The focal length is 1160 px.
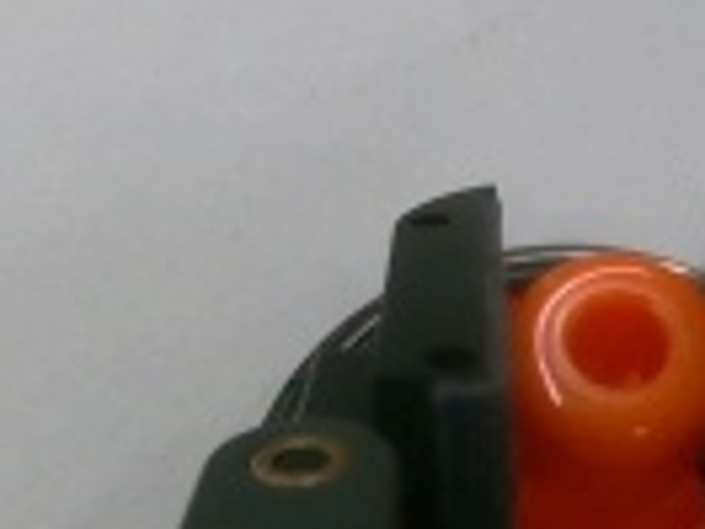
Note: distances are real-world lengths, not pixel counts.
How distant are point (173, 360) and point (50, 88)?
5.0cm

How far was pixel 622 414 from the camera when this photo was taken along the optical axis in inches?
3.56

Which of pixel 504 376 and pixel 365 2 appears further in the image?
pixel 365 2

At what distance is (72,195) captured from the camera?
0.518 feet

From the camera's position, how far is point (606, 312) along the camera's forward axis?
9.5 centimetres

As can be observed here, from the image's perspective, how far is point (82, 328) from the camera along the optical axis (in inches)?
5.69

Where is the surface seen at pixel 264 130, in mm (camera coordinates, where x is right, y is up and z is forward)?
(-11, 17, 162)

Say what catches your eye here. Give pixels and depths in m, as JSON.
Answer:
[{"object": "orange knob", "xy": [611, 366], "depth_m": 0.095}]

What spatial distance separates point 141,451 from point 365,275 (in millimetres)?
34

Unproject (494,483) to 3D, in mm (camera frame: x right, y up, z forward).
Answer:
(9, -14, 74)

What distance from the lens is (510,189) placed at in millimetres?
152

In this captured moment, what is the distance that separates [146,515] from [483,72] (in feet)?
0.256

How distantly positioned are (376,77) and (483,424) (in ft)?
0.331

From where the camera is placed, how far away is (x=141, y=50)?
0.570 ft

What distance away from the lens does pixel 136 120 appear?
0.165 metres

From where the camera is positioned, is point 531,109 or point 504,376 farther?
point 531,109

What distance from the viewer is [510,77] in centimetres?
16.5
